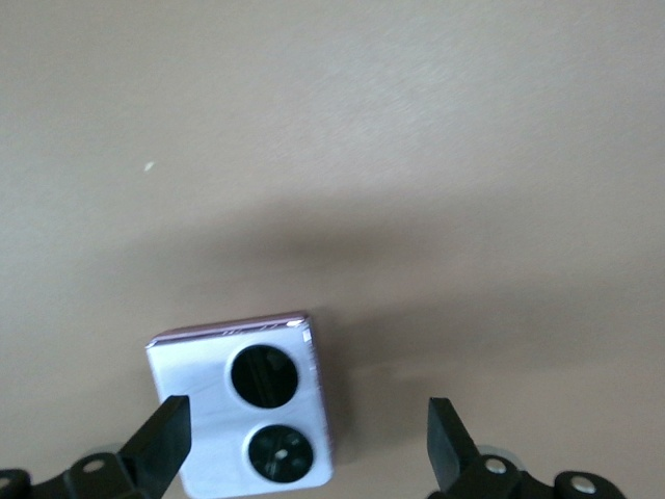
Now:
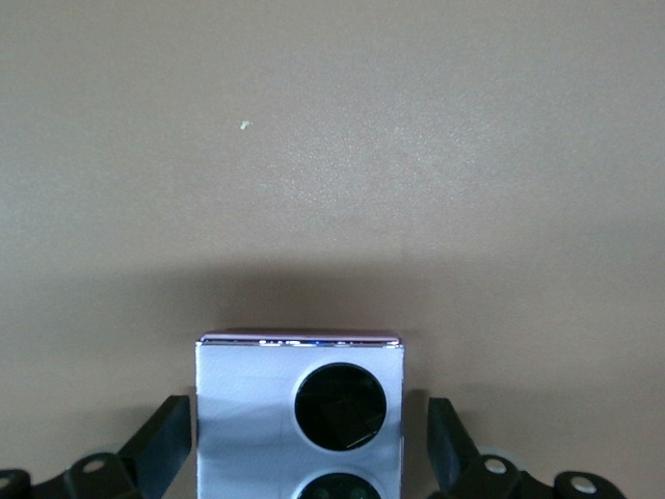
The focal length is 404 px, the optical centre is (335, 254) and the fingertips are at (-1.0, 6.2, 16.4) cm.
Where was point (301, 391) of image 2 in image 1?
[233, 368]
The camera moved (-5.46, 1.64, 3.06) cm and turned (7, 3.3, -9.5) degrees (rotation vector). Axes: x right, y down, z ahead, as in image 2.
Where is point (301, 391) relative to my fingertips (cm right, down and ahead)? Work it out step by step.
Match in image 1: (233, 368)
Lens distortion: small
Corrected for the turn = (233, 368) rotated by (-7, -3.3, 9.5) degrees = (180, 404)
Disparity in x = 180 - 301 = -121 px
Pixels from centre = 180 - 335 = -155 px
Depth = (focal length × move right - pixels from centre × move ahead) / disparity = (404 × (-5.46) - (-155) × 3.06) / (-121) = (-2205.84 - (-474.3)) / (-121) = -1731.54 / (-121) = 14.3 cm
Right of the camera = (x - centre x) × depth / focal length = (301 - 335) × 14.3 / 404 = -1.2 cm
Down from the camera = (y - centre y) × depth / focal length = (391 - 254) × 14.3 / 404 = 4.8 cm
From the fingertips = (right, down, depth) - fingertips = (-1.2, 4.8, 14.3) - (-1.0, 6.2, 16.4) = (-0.2, -1.4, -2.1) cm
Between the fingers? maybe
